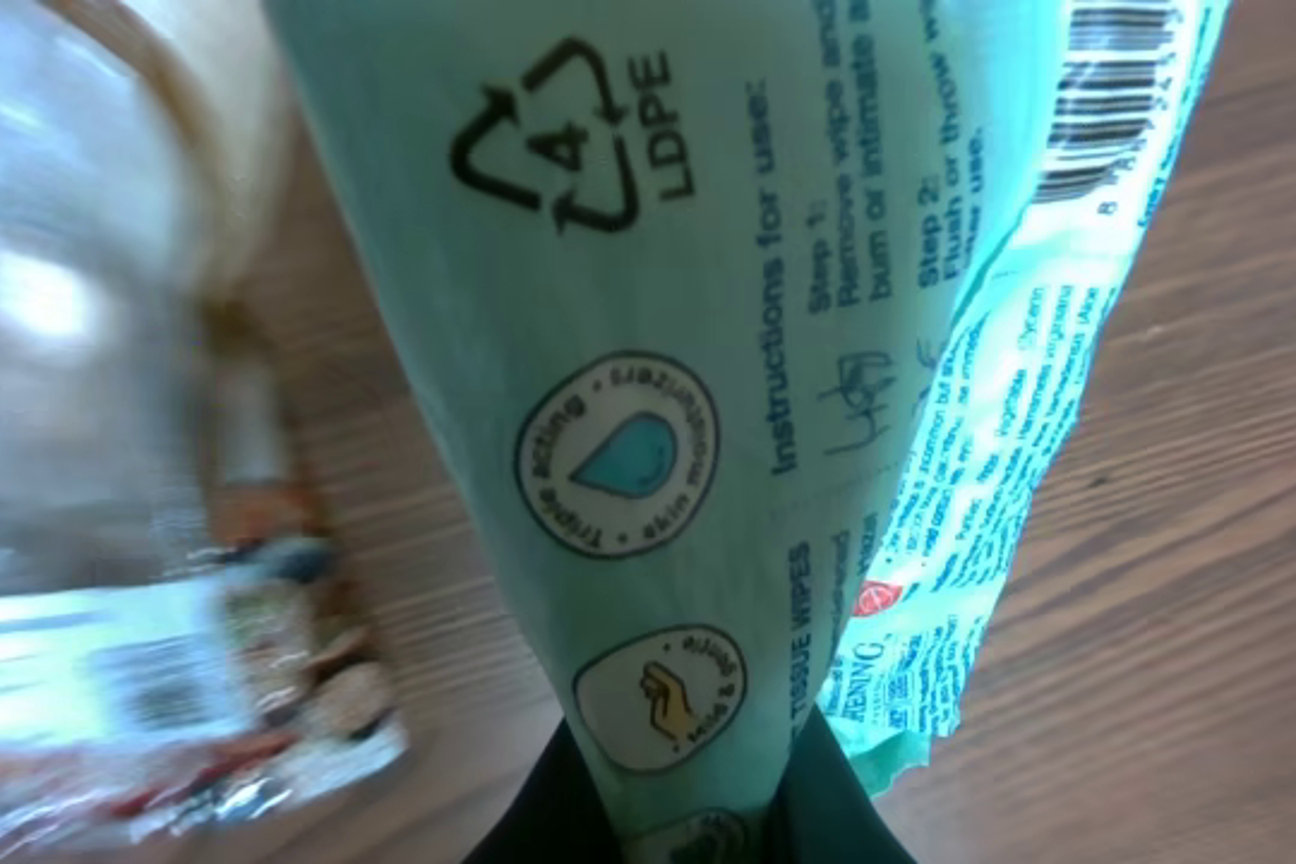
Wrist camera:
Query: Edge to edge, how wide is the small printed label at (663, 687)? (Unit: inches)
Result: ~0.5 in
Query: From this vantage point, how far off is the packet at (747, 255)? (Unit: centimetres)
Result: ~5.8 cm
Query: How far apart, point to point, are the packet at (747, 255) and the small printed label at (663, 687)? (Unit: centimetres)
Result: ~3.5 cm
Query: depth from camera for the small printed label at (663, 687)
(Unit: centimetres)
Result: ~6.3 cm
